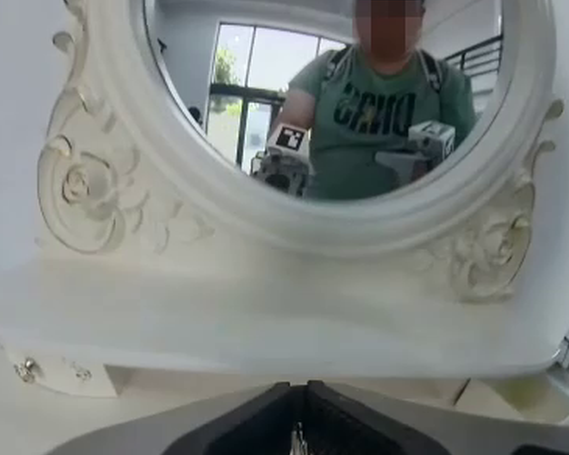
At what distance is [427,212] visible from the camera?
0.766 feet

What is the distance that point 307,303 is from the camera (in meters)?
0.255

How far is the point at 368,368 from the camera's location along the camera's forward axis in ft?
0.552

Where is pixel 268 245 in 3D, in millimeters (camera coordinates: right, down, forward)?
(-17, 19, 255)

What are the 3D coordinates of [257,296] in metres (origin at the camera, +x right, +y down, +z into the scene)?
(-0.030, 0.077, 0.252)

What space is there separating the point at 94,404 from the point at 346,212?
329mm

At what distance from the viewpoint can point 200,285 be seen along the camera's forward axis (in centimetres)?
25.6

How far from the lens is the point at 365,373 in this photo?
6.49 inches

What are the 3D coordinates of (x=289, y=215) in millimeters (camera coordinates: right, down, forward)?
(5, -12, 244)

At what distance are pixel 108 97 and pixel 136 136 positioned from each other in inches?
2.02

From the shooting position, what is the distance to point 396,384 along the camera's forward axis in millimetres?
236

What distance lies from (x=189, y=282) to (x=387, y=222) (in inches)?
9.15

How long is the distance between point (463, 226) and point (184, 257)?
340 millimetres

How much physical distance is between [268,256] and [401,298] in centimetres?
18.6

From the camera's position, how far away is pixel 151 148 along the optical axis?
21.5 centimetres

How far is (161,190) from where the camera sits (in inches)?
9.11

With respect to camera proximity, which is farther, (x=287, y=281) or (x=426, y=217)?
(x=287, y=281)

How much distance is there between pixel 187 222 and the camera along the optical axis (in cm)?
24.5

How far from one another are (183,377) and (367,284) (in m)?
0.244
